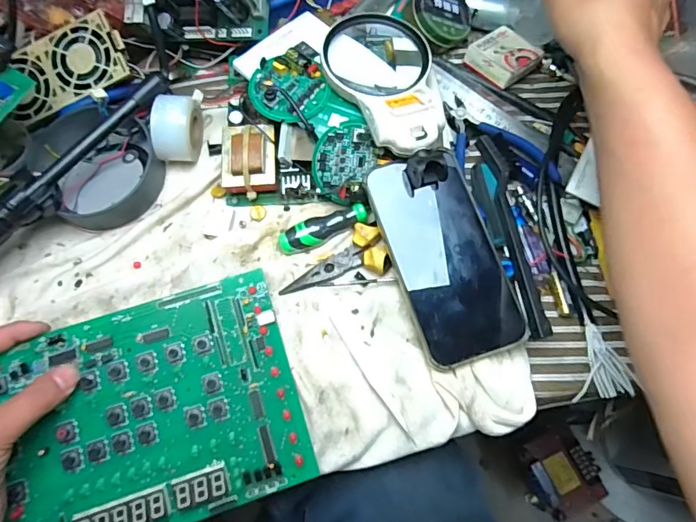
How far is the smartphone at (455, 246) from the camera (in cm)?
36.4
